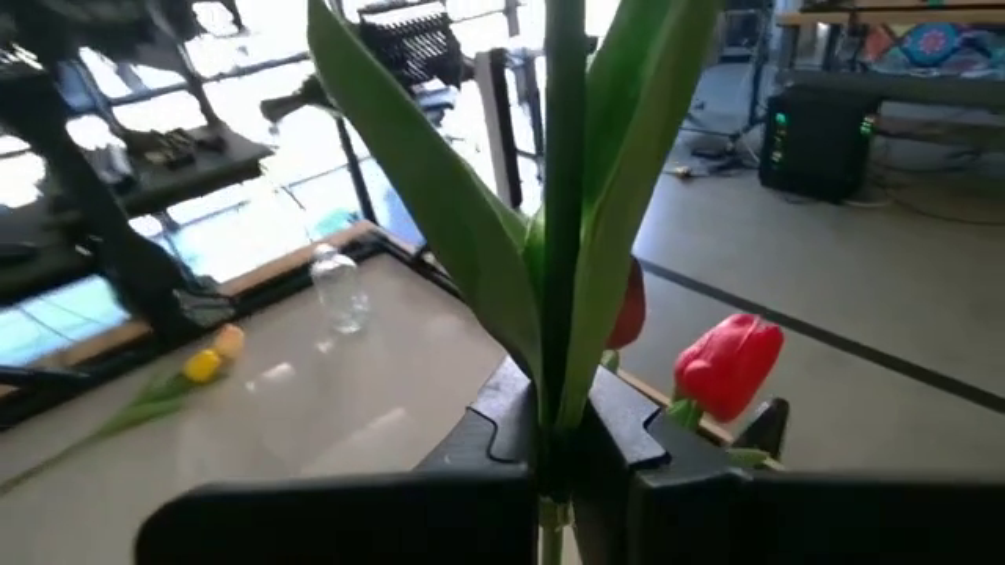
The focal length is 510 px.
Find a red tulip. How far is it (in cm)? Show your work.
Location: (724, 366)
Edges: (698, 404), (755, 315)
Span in pixels = sqrt((755 - 698)**2 + (404 - 315)**2) = 106 px
Physical span ~ 4.2 cm
Distance = focal length * physical span / span in pixels = 510 * 4.2 / 106 = 20.2 cm
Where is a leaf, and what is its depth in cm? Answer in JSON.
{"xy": [473, 229], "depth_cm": 8.3}
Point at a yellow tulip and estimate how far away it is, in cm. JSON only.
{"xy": [204, 363], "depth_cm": 69.7}
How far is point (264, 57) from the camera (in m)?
3.369
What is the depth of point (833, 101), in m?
2.490
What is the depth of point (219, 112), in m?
1.403
